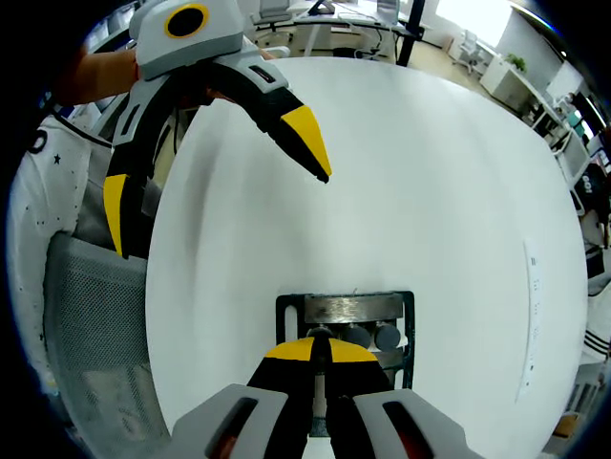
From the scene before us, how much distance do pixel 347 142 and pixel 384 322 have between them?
0.719 feet

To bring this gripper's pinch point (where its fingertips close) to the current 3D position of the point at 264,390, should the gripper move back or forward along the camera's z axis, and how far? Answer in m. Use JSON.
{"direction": "back", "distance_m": 0.073}

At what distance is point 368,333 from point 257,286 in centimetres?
11.9

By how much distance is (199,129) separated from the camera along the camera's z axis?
262 millimetres

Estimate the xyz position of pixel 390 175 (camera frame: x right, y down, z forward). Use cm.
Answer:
(9.4, -8.1, 22.9)

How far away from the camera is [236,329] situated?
181mm

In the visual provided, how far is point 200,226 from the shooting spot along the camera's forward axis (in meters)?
0.21

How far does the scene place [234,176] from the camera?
0.756 feet

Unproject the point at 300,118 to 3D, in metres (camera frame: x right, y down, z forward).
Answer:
(-0.008, -0.071, 0.102)

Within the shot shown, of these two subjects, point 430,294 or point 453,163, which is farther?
point 453,163

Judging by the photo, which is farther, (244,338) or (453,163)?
(453,163)

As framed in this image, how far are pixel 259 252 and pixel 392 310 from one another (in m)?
0.14

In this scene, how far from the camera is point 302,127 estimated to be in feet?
0.34

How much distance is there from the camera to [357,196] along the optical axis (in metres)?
0.22

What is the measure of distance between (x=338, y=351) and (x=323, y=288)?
0.346ft

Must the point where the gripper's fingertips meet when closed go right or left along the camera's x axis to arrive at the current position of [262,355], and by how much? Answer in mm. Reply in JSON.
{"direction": "left", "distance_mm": 56}

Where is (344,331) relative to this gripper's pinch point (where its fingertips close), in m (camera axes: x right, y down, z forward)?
(0.016, 0.001, 0.005)

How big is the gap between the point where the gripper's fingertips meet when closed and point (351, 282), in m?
0.08

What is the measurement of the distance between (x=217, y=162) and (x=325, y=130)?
0.508 ft

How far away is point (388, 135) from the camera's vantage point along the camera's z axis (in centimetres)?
25.0

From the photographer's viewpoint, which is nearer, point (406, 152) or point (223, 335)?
point (223, 335)

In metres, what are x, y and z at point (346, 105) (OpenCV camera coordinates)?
(0.050, -0.217, 0.269)

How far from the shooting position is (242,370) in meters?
0.17

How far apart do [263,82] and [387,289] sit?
8.07 inches

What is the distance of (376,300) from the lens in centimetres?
14.8
